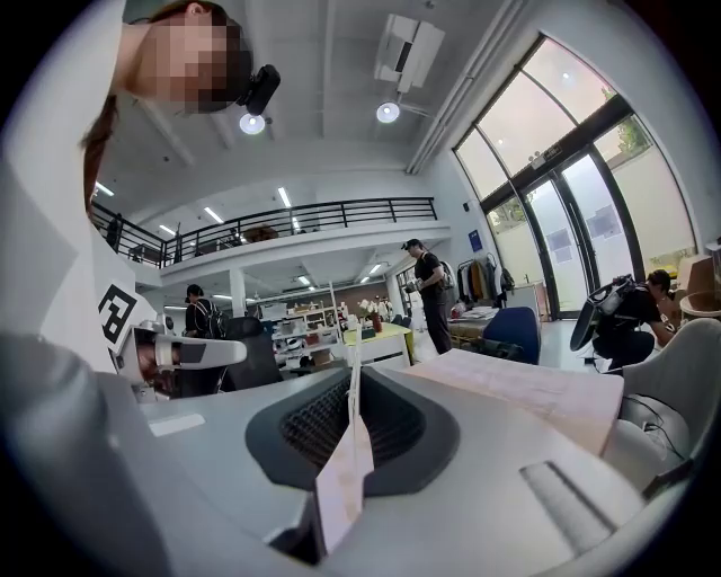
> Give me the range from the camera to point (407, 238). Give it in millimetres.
3887 millimetres
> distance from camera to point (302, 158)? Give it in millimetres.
3982 millimetres
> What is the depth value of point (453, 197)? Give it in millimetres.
3692 millimetres
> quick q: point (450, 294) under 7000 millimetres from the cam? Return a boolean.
True
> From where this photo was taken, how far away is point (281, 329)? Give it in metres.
3.427 metres
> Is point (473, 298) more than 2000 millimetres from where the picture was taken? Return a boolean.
True
